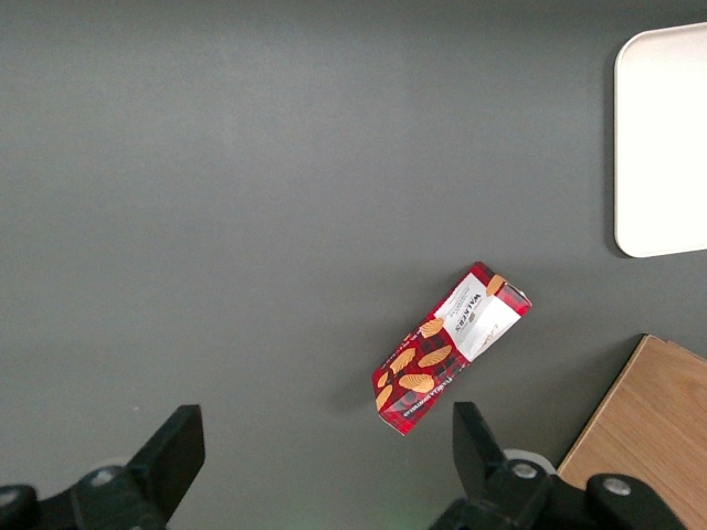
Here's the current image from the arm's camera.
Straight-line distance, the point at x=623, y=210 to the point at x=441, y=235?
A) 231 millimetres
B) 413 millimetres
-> A
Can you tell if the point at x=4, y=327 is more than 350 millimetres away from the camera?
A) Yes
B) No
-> A
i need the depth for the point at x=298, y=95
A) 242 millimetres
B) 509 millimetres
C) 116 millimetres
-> B
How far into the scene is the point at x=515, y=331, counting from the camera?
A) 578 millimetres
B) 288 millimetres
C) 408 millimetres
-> A
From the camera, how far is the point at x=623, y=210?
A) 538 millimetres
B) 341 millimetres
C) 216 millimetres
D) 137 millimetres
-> A
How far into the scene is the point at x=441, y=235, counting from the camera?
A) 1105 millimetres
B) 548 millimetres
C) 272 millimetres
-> B
